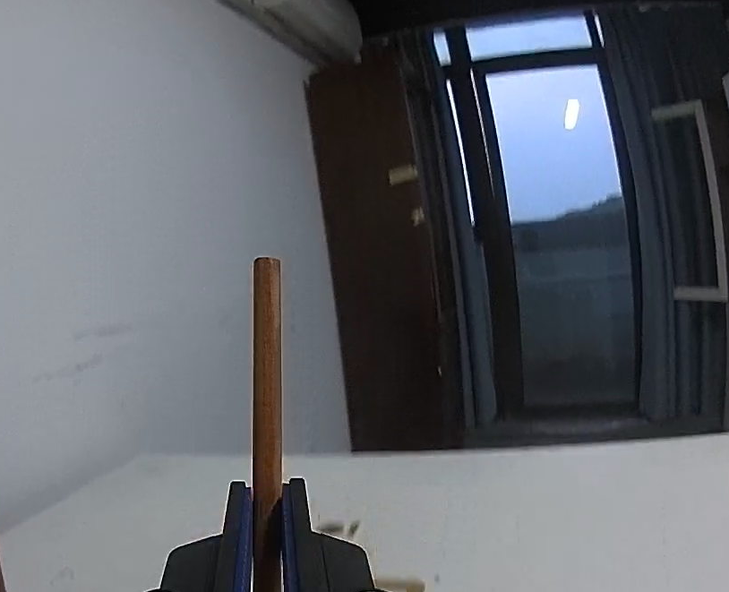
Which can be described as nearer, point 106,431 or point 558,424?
point 106,431

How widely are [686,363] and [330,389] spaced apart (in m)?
2.083

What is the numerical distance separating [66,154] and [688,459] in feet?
4.262

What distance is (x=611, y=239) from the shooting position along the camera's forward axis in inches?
120.75

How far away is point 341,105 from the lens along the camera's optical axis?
7.746ft

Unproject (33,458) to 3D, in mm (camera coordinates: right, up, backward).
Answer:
(-606, -288, -848)

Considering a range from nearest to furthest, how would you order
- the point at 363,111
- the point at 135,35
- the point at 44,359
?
the point at 44,359, the point at 135,35, the point at 363,111

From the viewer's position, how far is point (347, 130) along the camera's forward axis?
93.03 inches

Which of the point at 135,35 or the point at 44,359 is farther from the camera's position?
the point at 135,35

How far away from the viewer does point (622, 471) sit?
0.728 metres

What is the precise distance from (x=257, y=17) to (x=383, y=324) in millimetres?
1404

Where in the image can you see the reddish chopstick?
(265, 367)

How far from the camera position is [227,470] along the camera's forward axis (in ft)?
3.009

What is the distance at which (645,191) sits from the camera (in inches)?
110.89

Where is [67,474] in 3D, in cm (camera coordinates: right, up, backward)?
(-57.9, -34.2, -92.4)

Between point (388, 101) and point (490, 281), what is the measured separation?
140.3cm

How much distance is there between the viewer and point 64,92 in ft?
3.381

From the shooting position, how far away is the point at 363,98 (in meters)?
2.329
